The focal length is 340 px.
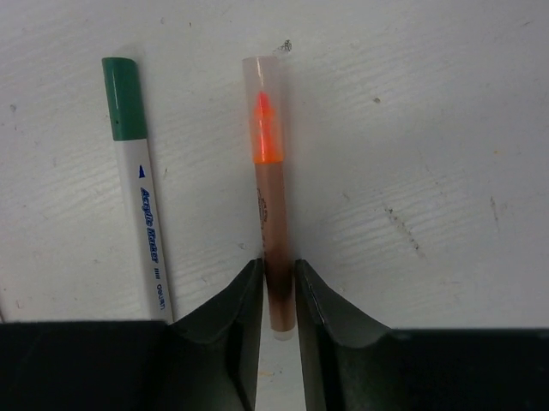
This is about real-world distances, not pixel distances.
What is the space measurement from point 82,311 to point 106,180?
0.07 metres

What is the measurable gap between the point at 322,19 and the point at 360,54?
19 mm

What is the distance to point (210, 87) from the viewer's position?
0.13 metres

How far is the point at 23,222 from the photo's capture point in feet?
0.50

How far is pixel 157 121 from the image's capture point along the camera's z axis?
0.450ft

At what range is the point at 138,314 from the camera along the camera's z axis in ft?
0.53

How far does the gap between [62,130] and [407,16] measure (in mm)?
145

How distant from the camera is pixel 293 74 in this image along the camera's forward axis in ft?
0.43

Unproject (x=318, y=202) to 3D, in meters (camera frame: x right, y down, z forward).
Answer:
(0.016, -0.004, 0.145)

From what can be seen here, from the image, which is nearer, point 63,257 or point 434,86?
point 434,86

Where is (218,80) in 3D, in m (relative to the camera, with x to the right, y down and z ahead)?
(-0.025, -0.052, 0.132)

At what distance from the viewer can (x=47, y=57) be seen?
13.2cm

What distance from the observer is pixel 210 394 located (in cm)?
5.0

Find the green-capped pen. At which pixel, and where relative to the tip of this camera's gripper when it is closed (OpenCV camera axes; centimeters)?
(148, 223), offset (-5.5, -1.3, -0.6)

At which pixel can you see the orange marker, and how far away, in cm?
(272, 213), 13.5 cm

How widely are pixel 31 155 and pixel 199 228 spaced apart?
0.255ft

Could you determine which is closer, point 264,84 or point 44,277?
point 264,84

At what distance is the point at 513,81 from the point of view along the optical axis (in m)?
0.13

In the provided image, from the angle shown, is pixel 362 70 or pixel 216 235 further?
pixel 216 235

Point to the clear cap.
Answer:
[265, 90]
